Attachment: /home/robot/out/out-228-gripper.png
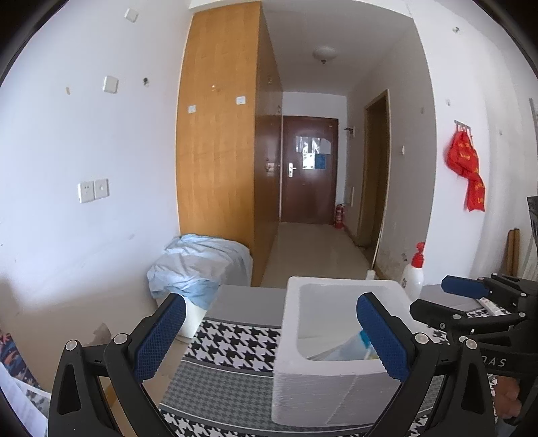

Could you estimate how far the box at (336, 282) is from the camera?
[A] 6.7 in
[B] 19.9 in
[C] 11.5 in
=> C
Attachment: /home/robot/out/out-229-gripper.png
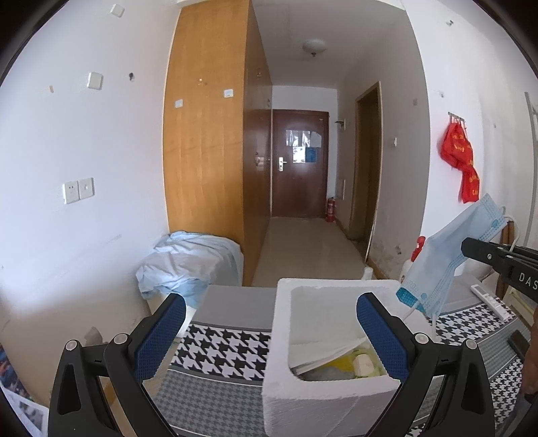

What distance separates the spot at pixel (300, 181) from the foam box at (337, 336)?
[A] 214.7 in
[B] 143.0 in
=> B
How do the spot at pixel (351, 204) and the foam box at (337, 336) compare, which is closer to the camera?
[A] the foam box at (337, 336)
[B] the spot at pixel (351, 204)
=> A
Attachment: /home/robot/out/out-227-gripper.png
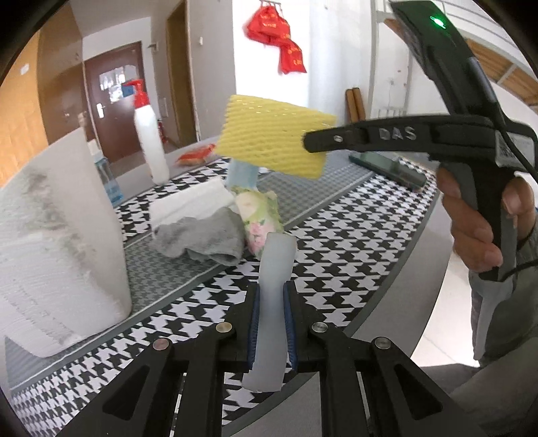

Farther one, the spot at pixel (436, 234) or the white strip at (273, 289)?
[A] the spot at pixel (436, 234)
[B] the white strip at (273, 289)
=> A
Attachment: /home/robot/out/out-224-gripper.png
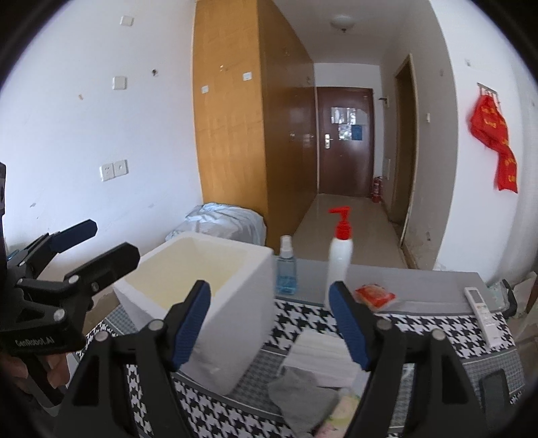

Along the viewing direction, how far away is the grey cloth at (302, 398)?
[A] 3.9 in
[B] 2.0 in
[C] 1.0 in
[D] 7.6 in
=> D
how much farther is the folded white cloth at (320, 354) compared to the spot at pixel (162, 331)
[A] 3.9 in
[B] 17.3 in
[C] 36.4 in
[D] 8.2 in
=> D
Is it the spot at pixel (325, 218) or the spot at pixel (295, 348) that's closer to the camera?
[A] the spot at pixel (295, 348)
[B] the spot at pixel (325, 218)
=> A
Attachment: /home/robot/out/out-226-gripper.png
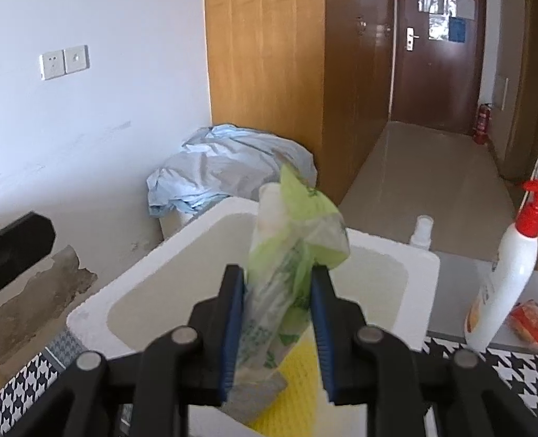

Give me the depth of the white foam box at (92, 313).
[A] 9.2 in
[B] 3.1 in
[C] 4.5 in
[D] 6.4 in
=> D
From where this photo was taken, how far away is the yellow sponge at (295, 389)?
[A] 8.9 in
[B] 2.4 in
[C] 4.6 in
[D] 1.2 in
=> A
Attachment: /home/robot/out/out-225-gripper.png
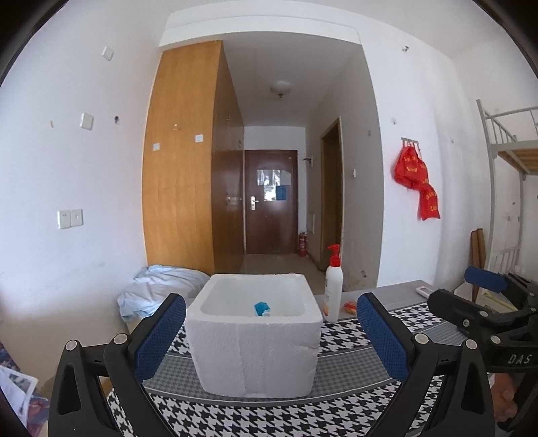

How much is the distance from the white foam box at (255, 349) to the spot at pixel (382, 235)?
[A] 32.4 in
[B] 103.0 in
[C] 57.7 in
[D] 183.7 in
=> C
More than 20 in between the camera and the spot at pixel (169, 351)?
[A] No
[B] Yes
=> A
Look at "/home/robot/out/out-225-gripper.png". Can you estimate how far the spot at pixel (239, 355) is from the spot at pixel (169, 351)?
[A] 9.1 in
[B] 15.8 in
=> A
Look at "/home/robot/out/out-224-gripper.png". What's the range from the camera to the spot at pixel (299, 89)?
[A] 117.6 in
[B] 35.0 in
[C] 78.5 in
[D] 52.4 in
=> C
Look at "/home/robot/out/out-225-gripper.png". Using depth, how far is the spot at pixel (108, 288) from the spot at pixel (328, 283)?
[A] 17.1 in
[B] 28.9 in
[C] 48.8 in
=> C
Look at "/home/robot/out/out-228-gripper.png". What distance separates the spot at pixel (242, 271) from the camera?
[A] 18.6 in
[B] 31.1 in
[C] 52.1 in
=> C
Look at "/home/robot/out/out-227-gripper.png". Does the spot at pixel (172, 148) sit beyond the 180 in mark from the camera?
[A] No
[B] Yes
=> A
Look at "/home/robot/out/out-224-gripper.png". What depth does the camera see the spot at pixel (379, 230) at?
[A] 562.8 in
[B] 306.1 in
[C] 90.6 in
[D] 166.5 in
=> C
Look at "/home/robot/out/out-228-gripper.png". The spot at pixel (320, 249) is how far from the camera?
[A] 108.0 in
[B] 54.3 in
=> A
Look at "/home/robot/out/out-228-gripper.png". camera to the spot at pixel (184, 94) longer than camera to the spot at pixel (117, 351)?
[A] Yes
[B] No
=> A
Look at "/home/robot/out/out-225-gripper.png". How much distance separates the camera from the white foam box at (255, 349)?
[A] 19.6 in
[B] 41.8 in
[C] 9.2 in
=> C
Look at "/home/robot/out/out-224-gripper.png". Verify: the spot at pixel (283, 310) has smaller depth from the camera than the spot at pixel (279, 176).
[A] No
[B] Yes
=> B
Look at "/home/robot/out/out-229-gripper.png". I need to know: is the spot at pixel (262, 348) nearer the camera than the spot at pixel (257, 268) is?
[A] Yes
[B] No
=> A
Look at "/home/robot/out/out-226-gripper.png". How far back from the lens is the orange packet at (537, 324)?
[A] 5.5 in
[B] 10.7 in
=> B
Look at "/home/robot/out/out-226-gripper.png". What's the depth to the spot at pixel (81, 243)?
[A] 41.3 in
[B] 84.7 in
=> A
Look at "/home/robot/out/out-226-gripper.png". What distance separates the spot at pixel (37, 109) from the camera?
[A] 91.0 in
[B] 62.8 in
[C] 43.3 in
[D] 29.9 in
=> D
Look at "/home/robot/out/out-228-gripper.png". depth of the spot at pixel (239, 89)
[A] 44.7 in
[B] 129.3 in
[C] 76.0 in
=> A
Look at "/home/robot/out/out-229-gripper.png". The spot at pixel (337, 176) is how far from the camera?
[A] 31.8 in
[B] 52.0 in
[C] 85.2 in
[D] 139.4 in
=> D
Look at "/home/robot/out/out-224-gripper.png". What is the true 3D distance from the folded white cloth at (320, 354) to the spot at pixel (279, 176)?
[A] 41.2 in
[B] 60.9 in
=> B
